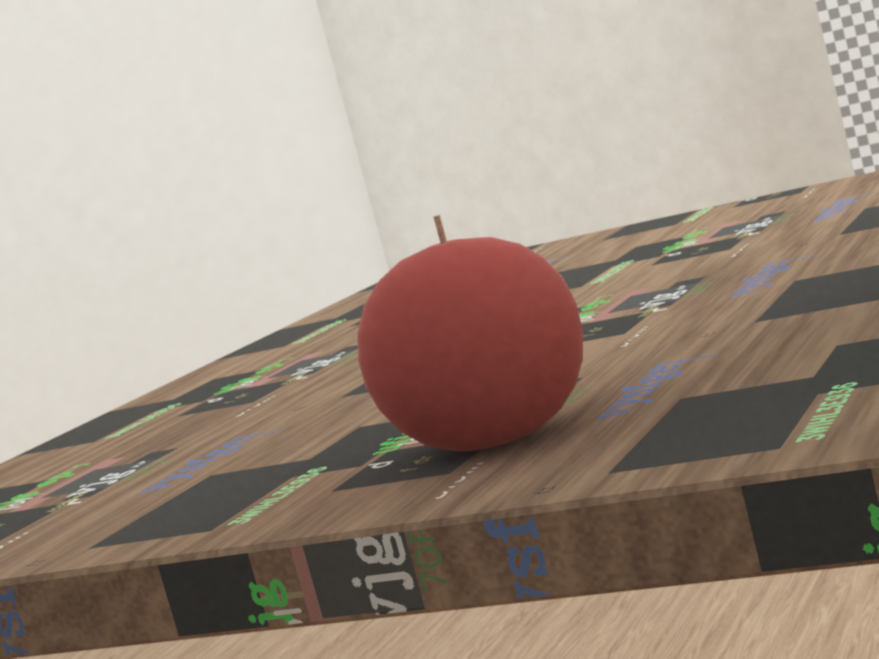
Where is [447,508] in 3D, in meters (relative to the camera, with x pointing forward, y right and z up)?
(0.509, 0.002, -0.057)

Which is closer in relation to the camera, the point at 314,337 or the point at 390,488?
the point at 390,488

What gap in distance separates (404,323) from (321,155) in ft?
12.727

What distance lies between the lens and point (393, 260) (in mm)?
4515

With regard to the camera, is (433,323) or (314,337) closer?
(433,323)

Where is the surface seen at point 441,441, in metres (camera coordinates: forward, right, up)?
(0.561, 0.001, -0.039)

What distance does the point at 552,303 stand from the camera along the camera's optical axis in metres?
0.553

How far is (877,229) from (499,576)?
431 mm

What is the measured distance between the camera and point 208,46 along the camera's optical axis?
13.510 feet

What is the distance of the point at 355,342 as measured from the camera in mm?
949

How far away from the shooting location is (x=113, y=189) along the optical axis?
3.843 metres

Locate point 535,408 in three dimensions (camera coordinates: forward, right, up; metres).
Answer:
(0.553, 0.033, -0.027)

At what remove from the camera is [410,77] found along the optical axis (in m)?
4.298

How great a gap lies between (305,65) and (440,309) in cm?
391.5

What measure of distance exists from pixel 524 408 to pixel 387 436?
11.1 cm

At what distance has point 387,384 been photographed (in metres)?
0.555

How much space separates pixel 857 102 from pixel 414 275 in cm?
291.3

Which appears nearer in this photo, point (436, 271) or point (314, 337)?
point (436, 271)

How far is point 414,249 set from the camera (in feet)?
14.620

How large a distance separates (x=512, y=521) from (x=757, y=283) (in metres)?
0.329

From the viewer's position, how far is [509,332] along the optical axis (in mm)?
541
